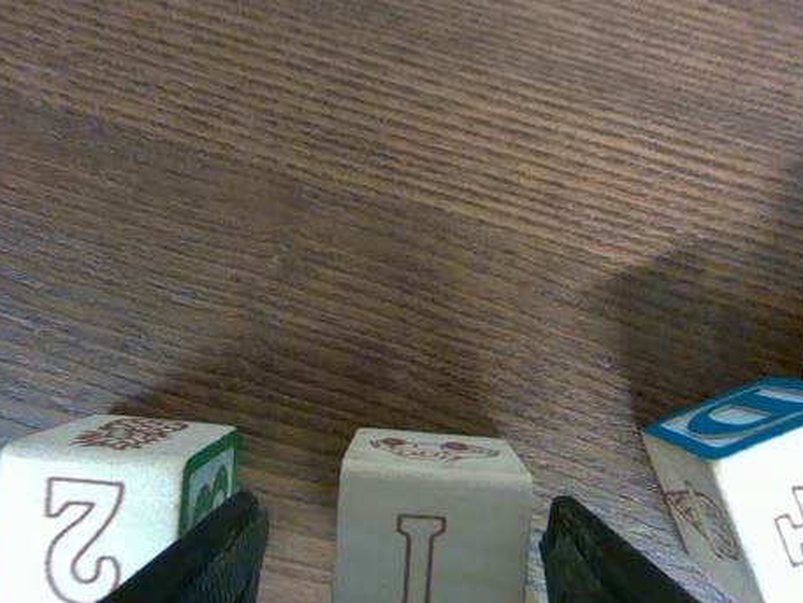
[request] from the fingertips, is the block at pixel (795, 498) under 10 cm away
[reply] Yes
